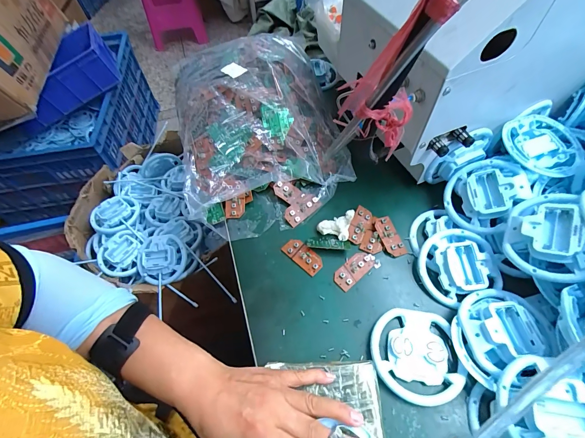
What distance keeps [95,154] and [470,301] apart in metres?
1.20

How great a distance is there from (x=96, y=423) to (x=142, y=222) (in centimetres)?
62.6

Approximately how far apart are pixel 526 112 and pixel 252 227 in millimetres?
430

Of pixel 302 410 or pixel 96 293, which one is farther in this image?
pixel 96 293

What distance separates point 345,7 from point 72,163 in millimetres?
1112

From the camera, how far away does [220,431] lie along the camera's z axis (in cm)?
26.2

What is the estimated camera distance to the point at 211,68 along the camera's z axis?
52.6 cm

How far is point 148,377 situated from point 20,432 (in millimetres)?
137

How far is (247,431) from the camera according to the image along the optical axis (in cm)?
25.7

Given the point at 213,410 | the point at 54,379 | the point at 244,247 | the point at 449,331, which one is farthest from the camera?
the point at 244,247

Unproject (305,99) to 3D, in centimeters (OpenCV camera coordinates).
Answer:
(2.2, -20.0, 51.1)

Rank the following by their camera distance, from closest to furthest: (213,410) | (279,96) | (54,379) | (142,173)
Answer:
(54,379)
(213,410)
(279,96)
(142,173)

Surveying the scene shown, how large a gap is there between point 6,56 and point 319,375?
124.2 cm

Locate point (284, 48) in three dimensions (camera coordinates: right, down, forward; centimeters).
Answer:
(-1.4, -31.2, 55.6)

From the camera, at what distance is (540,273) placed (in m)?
0.33

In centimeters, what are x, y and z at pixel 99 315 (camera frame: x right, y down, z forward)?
(-18.9, 9.4, 29.7)

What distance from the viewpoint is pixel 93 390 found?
193 mm

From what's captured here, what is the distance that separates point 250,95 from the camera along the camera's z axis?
1.614 ft

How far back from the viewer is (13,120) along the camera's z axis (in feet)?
3.15

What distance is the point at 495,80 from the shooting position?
348 mm

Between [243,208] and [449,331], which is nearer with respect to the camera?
[449,331]

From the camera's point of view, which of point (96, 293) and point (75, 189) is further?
point (75, 189)

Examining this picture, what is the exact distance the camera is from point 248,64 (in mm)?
520
